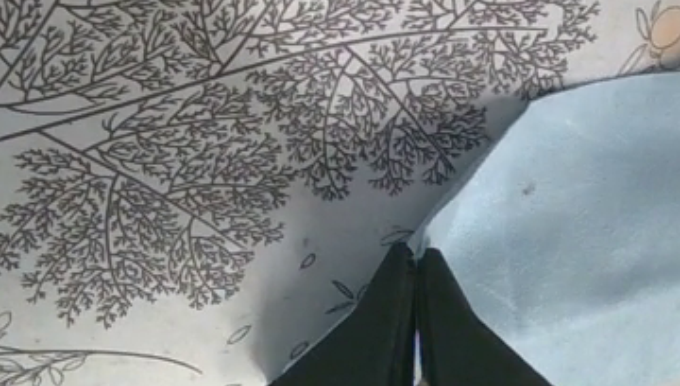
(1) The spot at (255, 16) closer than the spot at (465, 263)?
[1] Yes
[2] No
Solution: 1
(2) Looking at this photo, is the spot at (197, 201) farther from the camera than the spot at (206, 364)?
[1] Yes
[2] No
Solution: 2
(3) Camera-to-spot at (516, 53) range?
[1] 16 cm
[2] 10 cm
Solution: 1
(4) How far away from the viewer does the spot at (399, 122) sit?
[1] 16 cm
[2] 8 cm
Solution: 1
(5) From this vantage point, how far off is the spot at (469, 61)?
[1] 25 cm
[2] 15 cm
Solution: 2
